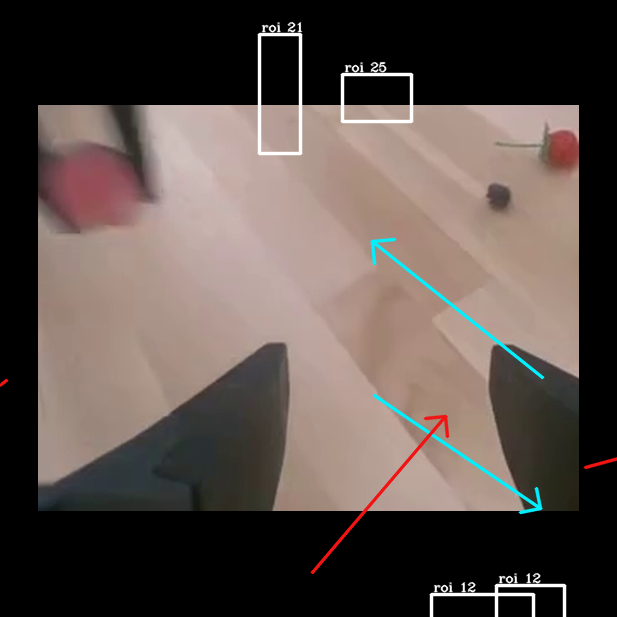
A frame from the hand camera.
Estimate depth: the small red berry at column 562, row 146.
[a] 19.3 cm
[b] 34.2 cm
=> [b]
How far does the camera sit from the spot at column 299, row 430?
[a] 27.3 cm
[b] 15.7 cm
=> [a]
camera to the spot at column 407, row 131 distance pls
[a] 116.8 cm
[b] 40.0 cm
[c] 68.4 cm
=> [b]
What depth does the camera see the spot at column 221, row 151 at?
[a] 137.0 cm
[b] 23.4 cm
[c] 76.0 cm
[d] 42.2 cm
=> [d]
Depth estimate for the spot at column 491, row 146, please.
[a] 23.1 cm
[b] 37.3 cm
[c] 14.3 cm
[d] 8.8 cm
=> [b]
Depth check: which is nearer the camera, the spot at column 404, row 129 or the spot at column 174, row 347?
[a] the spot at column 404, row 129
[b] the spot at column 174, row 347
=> [b]
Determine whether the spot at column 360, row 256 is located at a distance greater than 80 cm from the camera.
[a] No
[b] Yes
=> [a]
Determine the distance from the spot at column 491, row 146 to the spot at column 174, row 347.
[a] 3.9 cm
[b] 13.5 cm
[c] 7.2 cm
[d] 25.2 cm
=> [d]
